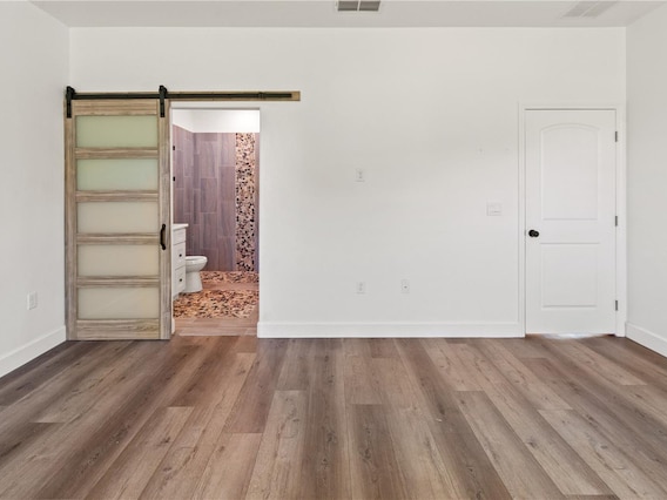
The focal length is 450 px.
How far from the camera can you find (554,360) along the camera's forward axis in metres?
3.51

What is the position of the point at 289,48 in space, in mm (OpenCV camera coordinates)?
(-397, -1818, 4075)

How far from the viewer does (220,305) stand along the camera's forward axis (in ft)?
18.1

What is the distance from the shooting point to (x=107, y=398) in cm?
279

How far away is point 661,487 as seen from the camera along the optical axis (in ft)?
6.13

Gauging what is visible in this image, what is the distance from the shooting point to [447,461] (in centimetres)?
207

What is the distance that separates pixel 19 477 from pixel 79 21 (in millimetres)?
3673

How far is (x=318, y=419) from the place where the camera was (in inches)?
98.4

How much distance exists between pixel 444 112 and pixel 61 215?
3.56m

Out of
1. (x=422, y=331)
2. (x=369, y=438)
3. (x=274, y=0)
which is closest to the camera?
(x=369, y=438)

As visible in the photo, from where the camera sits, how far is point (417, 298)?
4.19 meters

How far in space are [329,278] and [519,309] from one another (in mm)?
1791

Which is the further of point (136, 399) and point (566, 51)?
point (566, 51)

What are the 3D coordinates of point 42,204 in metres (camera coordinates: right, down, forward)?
(-2.40, -0.37, 3.73)

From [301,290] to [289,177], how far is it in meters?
1.04

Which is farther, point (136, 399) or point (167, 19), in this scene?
point (167, 19)

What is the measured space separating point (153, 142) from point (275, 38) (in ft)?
4.77

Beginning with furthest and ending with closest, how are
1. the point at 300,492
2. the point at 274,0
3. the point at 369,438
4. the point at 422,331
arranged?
the point at 422,331
the point at 274,0
the point at 369,438
the point at 300,492

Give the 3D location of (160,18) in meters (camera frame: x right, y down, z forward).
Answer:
(-1.48, -1.98, 3.85)

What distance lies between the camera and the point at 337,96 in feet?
13.4

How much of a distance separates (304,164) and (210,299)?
8.65 ft

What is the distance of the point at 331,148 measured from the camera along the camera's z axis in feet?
13.5

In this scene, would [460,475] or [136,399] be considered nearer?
[460,475]
